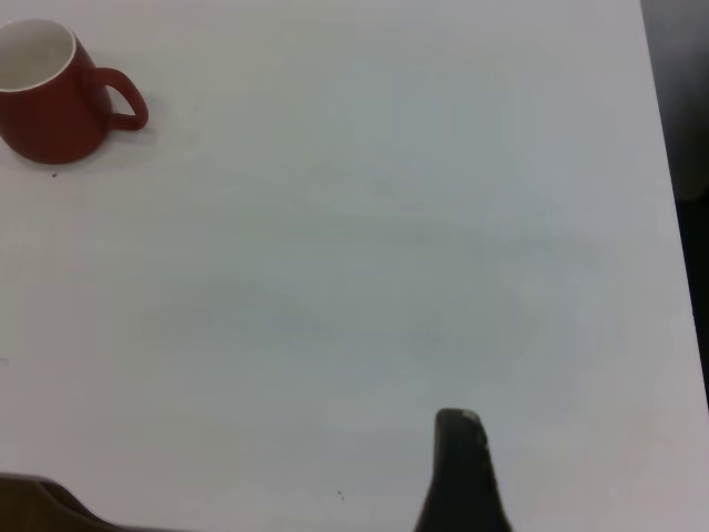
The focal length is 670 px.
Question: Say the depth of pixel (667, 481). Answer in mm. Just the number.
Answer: 456

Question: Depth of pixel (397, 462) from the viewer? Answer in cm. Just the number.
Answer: 46.0

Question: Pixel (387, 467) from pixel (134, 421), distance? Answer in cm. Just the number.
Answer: 17.8

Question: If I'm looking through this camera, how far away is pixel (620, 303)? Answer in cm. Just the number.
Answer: 52.0

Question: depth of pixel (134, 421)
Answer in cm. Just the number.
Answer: 47.2

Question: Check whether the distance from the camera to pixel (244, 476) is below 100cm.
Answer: Yep

